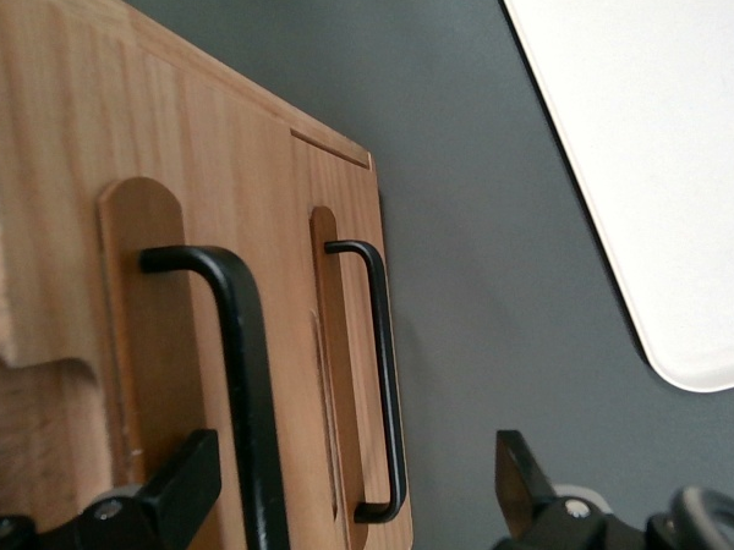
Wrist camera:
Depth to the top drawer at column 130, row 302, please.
The camera depth at the top drawer at column 130, row 302 is 13.9 centimetres.
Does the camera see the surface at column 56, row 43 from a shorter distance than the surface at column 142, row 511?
No
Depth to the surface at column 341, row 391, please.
The surface at column 341, row 391 is at a depth of 27.0 centimetres.
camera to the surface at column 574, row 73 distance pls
Looking through the camera, the surface at column 574, row 73 is about 34.3 centimetres away.
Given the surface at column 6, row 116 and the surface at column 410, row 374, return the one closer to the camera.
When the surface at column 6, row 116 and the surface at column 410, row 374 are compared by distance to the camera, the closer is the surface at column 6, row 116.
